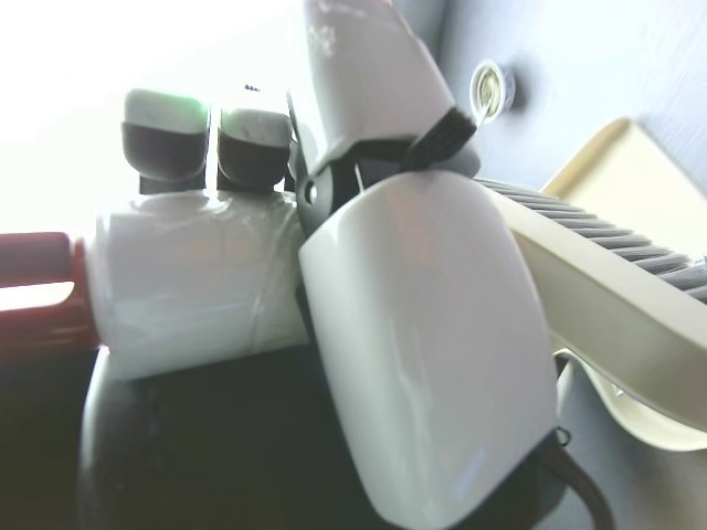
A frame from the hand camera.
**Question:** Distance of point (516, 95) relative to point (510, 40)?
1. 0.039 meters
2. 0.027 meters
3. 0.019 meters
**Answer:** 1. 0.039 meters

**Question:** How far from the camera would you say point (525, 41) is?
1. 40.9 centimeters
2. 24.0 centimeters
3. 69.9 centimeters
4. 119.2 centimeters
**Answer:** 2. 24.0 centimeters

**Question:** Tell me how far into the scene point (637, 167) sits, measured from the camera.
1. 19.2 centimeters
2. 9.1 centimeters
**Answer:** 1. 19.2 centimeters

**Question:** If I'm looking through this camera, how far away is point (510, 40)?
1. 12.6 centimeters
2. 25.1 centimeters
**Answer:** 2. 25.1 centimeters

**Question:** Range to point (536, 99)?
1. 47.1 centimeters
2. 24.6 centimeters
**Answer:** 2. 24.6 centimeters

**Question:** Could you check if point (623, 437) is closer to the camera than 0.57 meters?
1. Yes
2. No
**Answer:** 1. Yes

